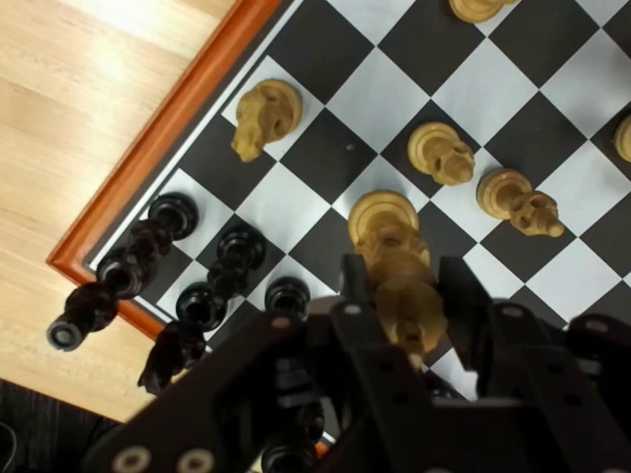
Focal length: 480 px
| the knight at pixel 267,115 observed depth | 196 mm |
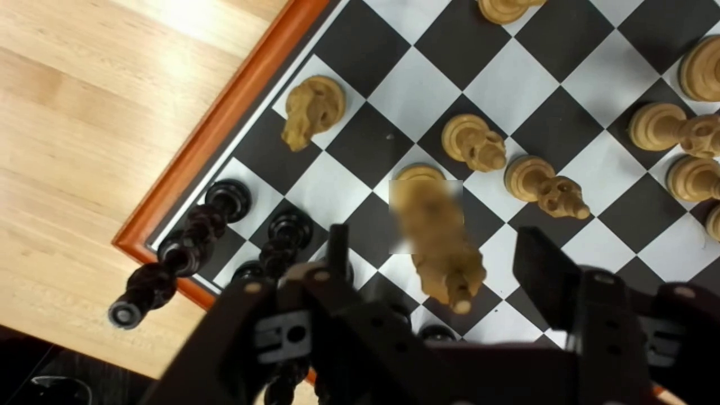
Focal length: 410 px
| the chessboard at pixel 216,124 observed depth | 253 mm |
